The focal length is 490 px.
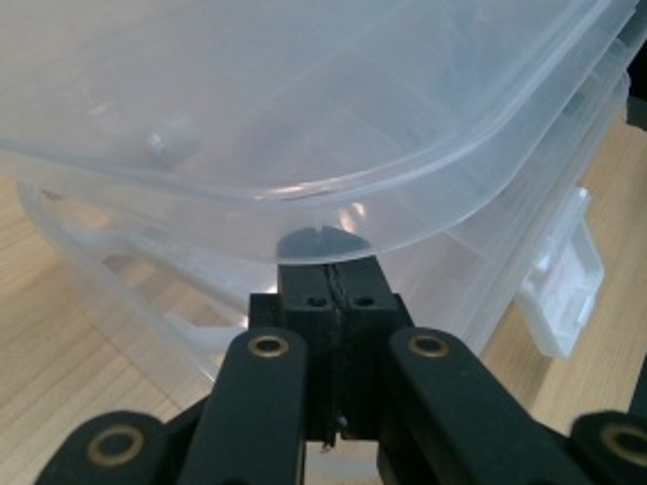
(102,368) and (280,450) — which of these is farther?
(102,368)

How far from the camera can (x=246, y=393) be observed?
2.49 inches

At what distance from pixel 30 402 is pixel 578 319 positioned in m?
0.28

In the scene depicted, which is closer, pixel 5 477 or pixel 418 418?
pixel 418 418

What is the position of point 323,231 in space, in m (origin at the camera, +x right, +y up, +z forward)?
(0.000, 0.002, 0.103)

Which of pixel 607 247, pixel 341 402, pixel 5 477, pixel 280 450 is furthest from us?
pixel 607 247

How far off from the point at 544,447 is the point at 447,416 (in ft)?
0.03

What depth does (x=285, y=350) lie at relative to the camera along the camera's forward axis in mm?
73

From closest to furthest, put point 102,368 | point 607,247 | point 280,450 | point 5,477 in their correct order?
point 280,450, point 5,477, point 102,368, point 607,247

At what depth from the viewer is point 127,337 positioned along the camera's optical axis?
246mm

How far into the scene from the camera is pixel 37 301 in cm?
25.7

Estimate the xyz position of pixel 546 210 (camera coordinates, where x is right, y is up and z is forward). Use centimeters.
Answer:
(10.6, 1.5, 24.8)

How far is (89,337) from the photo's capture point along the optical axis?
0.25m

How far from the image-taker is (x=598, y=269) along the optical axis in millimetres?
277

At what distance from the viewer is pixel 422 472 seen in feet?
0.23

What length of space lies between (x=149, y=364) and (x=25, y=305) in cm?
8.0

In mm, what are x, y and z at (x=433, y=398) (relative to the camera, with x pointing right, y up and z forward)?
(14, -20, 64)

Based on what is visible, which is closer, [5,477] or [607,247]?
[5,477]

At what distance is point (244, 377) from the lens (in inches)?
2.61

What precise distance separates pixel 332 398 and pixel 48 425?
0.21 metres

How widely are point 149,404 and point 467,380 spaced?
21.6 centimetres

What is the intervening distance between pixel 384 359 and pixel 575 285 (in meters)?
0.23

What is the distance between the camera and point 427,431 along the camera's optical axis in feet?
0.20
